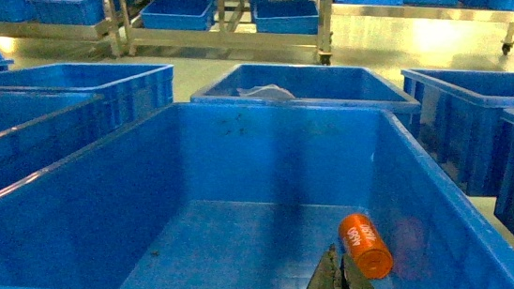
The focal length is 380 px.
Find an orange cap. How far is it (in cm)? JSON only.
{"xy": [363, 242], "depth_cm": 43.0}
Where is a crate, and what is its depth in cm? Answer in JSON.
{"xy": [463, 103], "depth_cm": 65.6}
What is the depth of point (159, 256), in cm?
46.1
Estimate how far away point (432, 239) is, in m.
0.288
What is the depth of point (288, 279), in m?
0.441
